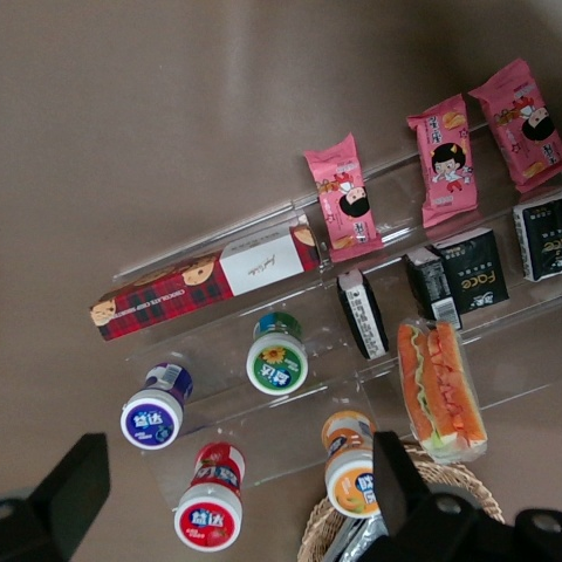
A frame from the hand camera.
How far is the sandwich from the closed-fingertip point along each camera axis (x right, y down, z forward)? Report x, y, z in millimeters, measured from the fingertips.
(136, 33, 188)
